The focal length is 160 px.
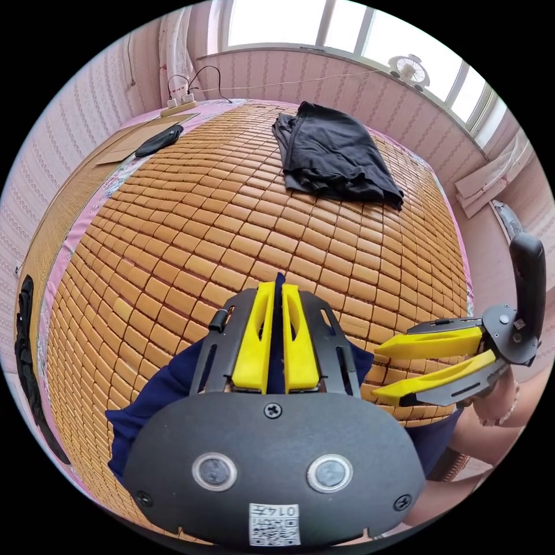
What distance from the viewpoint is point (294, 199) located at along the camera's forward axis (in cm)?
27.7

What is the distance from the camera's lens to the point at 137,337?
0.179 m

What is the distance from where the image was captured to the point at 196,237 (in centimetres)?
23.6

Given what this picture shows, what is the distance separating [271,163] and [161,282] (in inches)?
13.02

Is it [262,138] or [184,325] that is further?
[262,138]

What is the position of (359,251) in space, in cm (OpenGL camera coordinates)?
(13.4, 5.5, -25.2)

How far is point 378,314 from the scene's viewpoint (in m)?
0.220

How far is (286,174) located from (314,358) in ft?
1.102

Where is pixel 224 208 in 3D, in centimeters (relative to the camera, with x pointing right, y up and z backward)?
(-9.5, 13.1, -25.9)

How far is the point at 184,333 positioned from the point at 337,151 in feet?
1.543

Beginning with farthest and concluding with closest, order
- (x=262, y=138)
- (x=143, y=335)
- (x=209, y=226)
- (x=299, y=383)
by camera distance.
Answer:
1. (x=262, y=138)
2. (x=209, y=226)
3. (x=143, y=335)
4. (x=299, y=383)

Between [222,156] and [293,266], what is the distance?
1.111 feet

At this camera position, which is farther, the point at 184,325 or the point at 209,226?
the point at 209,226

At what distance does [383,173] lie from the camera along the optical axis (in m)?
0.299

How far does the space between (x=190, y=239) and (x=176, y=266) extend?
51 mm

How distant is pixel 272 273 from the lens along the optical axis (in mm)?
227

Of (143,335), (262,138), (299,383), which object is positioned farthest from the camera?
(262,138)

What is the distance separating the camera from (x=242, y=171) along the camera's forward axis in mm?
296

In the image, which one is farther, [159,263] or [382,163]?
[382,163]

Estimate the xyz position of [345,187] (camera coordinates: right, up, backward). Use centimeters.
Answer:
(13.2, 19.1, -27.6)

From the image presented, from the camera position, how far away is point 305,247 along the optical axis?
24.5cm

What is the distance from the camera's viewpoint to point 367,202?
0.973 ft

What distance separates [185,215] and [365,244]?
1.055 ft
